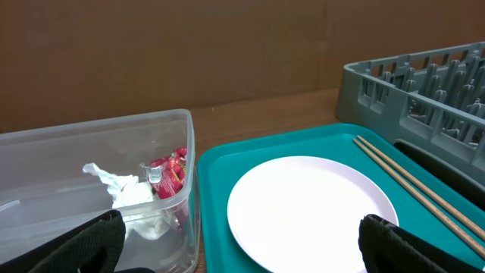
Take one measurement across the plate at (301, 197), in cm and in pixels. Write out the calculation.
True size ≈ 18.3 cm
Edges: (227, 215), (395, 213)
Size in pixels = √((395 - 227)² + (215 - 213)²) = 168 px
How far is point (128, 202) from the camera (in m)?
0.275
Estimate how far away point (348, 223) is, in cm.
27.4
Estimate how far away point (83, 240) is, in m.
0.071
